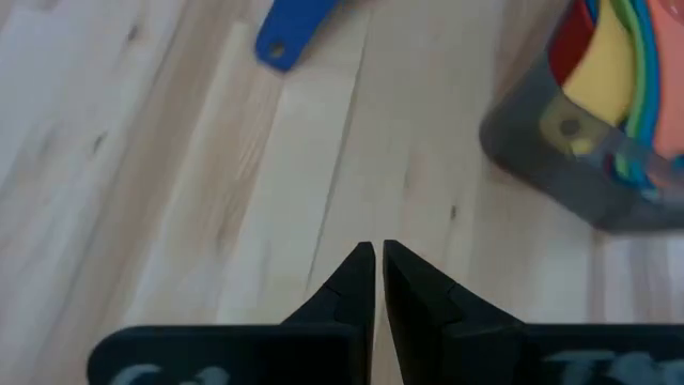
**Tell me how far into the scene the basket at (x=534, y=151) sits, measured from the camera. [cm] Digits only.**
19.8

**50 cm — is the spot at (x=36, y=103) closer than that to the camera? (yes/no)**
Yes.

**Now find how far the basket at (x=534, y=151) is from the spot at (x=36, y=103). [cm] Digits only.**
29.4

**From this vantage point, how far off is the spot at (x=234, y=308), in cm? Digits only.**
18.6

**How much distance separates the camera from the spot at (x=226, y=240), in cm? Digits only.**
19.4

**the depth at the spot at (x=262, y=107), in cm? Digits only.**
21.7

